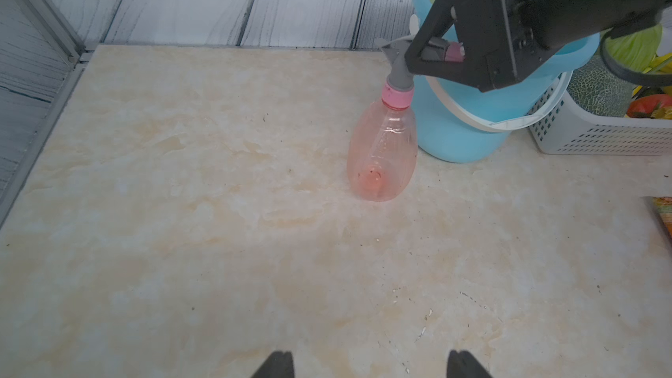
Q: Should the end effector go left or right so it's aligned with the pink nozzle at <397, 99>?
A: Horizontally, the pink nozzle at <397, 99> is offset from the gripper to the right.
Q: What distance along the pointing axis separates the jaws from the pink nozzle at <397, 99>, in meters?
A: In the gripper's forward direction, the gap from the tips to the pink nozzle at <397, 99> measures 0.194 m.
